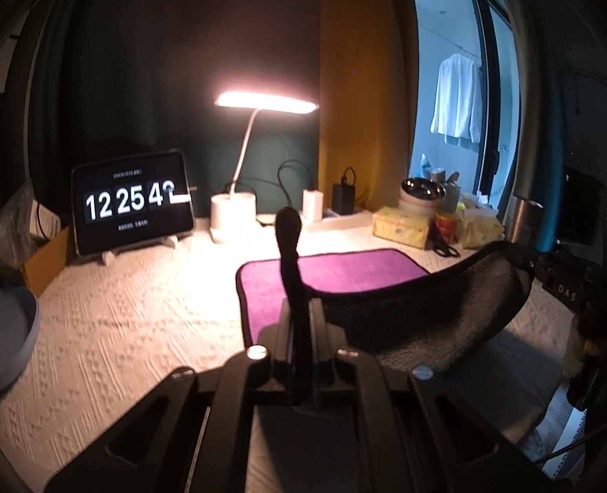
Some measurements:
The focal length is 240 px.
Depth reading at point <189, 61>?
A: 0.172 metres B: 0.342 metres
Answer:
B
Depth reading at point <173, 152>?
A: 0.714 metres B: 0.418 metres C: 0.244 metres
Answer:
B
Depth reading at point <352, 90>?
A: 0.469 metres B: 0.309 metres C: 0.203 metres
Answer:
A
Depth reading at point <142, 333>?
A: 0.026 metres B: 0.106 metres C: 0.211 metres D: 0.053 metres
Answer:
C
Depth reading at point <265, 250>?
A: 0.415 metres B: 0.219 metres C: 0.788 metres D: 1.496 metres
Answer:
A
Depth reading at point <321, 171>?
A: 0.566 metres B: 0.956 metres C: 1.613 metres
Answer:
A
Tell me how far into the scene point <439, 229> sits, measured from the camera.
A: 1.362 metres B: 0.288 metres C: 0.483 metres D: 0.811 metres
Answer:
C
